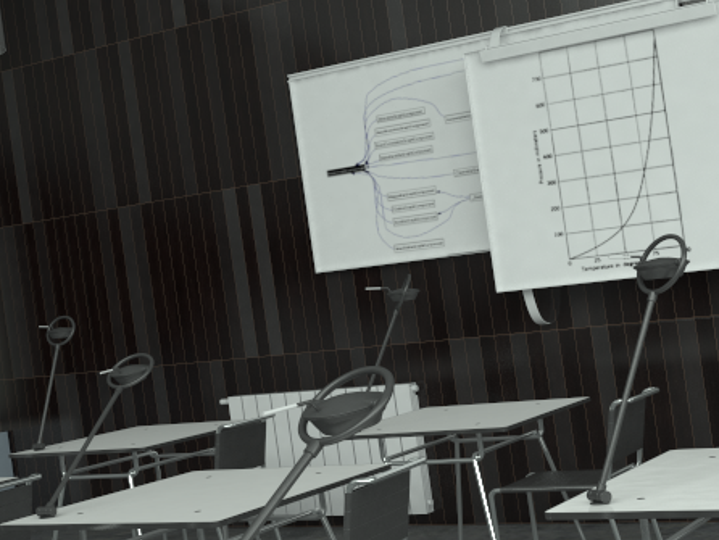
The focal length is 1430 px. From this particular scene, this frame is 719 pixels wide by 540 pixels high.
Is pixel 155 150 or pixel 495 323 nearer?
pixel 495 323

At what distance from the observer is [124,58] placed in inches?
300

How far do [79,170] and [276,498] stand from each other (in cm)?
624

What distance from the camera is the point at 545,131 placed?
6.28 m

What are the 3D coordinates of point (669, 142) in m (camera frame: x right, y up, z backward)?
(1.27, 0.52, -6.03)

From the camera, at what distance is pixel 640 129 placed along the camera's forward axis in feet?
20.0

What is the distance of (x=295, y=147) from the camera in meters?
7.13

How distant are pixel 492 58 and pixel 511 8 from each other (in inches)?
14.0

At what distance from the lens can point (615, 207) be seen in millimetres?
6144

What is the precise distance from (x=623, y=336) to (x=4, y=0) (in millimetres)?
4006

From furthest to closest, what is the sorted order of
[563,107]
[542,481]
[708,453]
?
[563,107] → [542,481] → [708,453]

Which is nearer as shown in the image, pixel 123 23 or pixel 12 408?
pixel 123 23

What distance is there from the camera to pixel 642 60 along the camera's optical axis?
6.07 meters

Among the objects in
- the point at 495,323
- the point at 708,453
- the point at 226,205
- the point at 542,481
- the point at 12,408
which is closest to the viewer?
the point at 708,453

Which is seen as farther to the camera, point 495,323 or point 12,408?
point 12,408

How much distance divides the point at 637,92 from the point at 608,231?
59cm

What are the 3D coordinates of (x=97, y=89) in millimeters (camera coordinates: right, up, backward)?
(-1427, 985, -7722)

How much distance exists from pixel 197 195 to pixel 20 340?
150 cm

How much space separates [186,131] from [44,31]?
1131 millimetres

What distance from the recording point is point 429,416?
5.45 m

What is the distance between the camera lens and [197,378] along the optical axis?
749cm

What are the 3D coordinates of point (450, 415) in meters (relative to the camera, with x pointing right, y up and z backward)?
(0.34, -0.55, -5.42)

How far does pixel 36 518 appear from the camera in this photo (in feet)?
12.1
